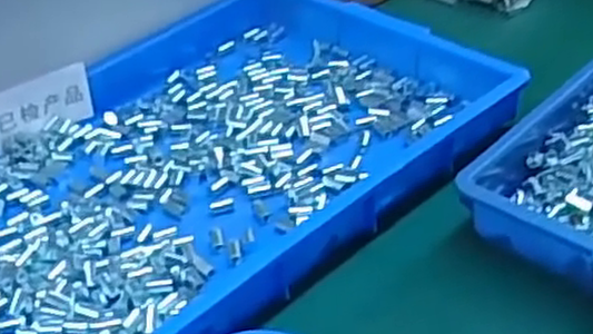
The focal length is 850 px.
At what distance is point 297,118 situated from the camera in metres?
0.66

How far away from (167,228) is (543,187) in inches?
9.98

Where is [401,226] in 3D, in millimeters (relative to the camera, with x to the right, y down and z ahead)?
(70, 40, 564)

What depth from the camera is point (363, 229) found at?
55.6 centimetres

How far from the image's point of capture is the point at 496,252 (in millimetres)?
547

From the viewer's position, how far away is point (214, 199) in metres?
0.60

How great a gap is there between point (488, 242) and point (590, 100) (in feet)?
0.46

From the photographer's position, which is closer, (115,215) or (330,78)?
(115,215)

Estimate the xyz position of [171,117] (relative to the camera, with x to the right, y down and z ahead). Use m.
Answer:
(-0.100, -0.040, 0.681)

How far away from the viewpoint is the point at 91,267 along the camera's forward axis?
546mm

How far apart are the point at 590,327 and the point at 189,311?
23.6 cm

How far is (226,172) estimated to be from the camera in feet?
2.04

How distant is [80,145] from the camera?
666 millimetres

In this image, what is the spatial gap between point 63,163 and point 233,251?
0.18 metres

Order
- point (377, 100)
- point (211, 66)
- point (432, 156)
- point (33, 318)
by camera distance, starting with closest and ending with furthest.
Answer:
point (33, 318) < point (432, 156) < point (377, 100) < point (211, 66)

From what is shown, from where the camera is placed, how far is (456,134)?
595 mm

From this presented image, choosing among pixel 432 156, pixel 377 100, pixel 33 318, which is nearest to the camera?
pixel 33 318

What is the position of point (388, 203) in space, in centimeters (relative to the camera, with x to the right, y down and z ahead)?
(6.2, 2.4, 57.0)

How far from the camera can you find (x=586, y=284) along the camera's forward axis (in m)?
0.50

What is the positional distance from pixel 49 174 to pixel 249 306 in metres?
0.23

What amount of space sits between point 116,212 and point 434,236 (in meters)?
0.22

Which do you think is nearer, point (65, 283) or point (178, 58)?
point (65, 283)

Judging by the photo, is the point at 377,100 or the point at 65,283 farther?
the point at 377,100
